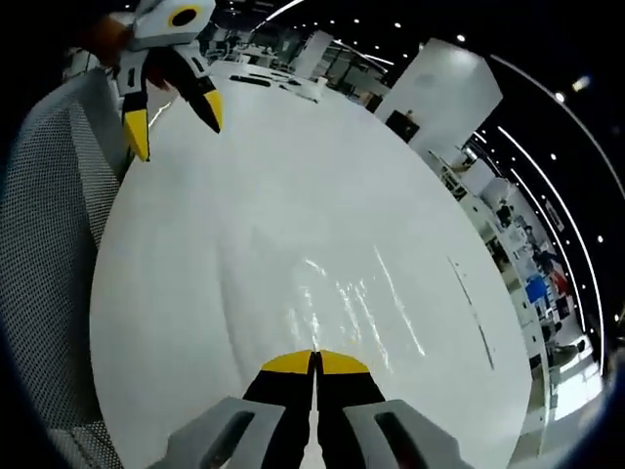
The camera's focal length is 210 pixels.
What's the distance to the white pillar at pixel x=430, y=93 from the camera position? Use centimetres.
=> 165.3
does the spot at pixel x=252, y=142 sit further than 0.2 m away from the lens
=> yes
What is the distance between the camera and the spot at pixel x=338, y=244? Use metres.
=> 0.251
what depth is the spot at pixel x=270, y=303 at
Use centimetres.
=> 17.1
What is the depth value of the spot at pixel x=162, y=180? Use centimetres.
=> 18.3
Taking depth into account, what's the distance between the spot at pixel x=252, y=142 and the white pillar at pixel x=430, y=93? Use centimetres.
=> 264.5
